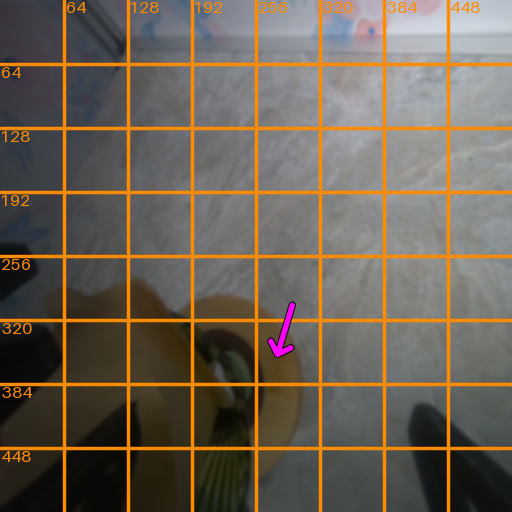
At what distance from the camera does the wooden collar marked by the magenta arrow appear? Roughly 0.163m from the viewpoint.
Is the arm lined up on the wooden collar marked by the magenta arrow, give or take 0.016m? no
